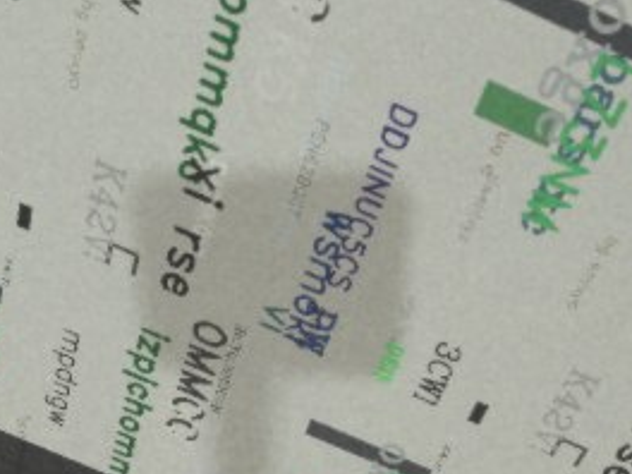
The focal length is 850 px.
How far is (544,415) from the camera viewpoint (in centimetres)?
19.1

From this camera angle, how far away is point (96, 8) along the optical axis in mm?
183

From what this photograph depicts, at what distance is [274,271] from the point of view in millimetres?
196

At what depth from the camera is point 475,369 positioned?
0.191 metres

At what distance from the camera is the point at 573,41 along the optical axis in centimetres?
15.6

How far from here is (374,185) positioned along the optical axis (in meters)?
0.180

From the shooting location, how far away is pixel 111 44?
0.185 meters
